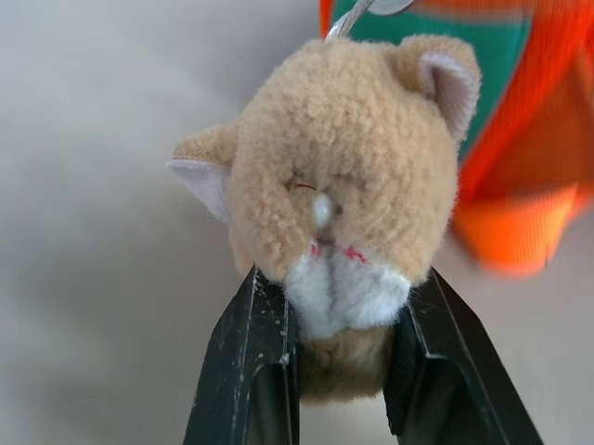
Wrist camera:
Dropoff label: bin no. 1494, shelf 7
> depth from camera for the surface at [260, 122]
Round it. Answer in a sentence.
Along the camera's viewing axis, the surface at [260, 122] is 3 in out.
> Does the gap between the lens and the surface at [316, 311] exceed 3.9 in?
No.
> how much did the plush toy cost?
Can't tell the price of the plush from a photo.
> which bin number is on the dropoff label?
The label says bin no. 1494.
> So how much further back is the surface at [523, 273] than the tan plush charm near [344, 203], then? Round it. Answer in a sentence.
The depth of the surface at [523, 273] minus the depth of the tan plush charm near [344, 203] comes out to 3 in.
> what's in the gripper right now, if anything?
It's holding a small tan plush animal with a white muzzle.
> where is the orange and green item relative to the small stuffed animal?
behind it, to the upper right
